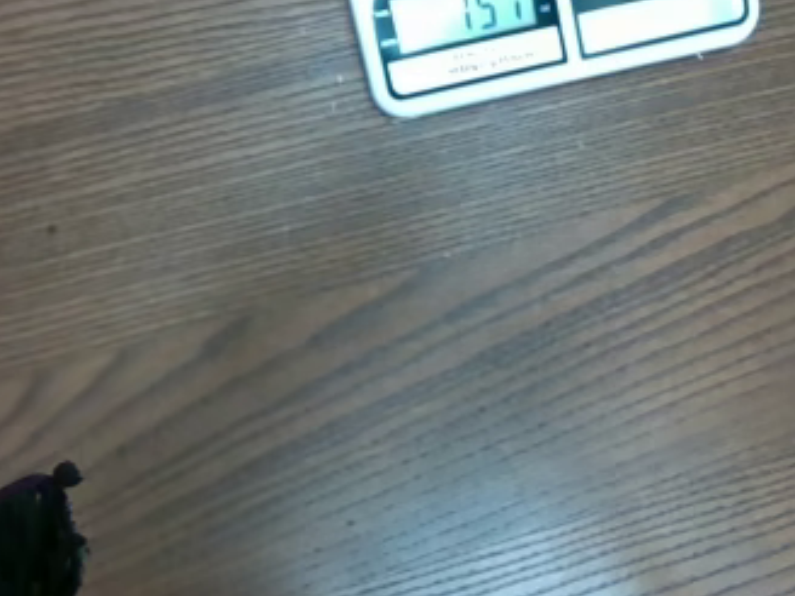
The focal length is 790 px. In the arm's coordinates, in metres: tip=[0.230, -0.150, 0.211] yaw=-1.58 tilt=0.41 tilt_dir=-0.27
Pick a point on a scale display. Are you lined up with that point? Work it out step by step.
Scale display: at (485, 8)
Spot straight below the gripper: (398, 294)
Gap right in the picture: about 0.031 m
Gap up in the picture: about 0.109 m
Picture right, in the arm's axes = (cos(yaw), sin(yaw)) = (cos(-1.58), sin(-1.58)) = (-0.009, -1.000)
Picture up, in the arm's axes = (-sin(yaw), cos(yaw)) = (1.000, -0.009)
Move = gap right * picture right + gap up * picture up = 0.031 * (-0.009, -1.000) + 0.109 * (1.000, -0.009) = (0.109, -0.032) m
New position = tip + move = (0.230, -0.150) + (0.109, -0.032) = (0.339, -0.182) m
Length of the move = sqrt(0.109^2 + (-0.032)^2) = 0.114 m
Lined up (within 0.02 m)? 0.114 >= 0.02, so no
